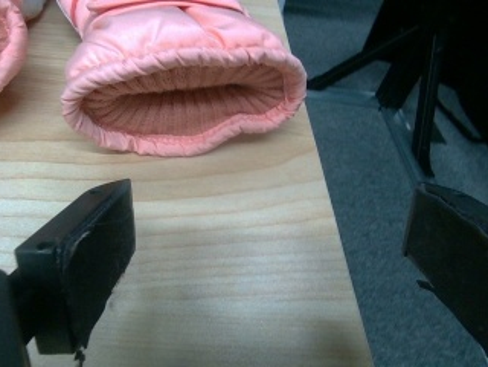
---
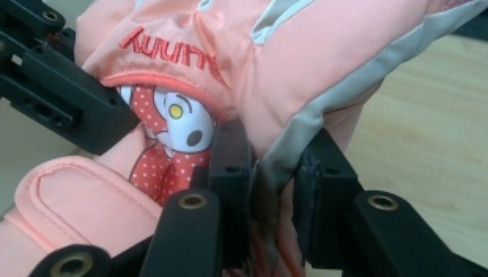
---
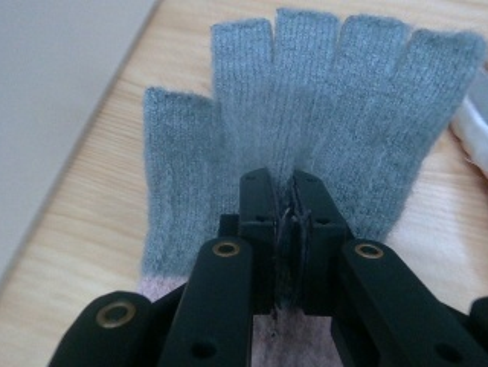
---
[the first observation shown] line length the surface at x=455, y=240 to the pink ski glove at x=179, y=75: 10.3cm
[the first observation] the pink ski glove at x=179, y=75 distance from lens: 12.5cm
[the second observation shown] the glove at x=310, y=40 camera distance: 8.6cm
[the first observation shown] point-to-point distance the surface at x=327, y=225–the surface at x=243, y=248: 3.9cm
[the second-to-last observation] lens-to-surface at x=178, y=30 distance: 10.8cm
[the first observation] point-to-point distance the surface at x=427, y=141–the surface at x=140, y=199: 113.6cm
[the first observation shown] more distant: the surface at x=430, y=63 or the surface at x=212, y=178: the surface at x=430, y=63
